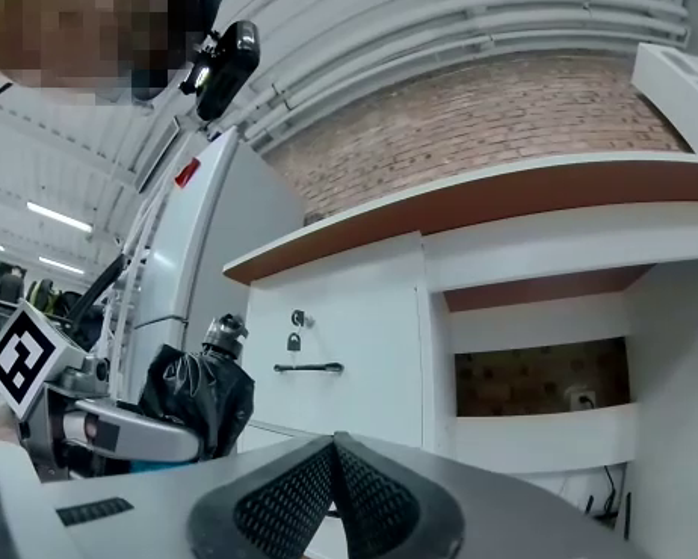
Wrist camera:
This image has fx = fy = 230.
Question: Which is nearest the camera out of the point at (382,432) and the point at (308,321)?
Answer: point at (382,432)

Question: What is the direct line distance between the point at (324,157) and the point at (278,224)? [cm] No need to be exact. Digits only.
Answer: 74

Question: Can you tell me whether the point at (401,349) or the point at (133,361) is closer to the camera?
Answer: point at (401,349)

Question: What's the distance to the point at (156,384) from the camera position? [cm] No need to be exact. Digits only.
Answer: 13

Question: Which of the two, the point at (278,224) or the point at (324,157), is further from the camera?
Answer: point at (324,157)

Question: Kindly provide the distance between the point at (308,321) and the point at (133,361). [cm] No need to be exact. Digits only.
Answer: 81

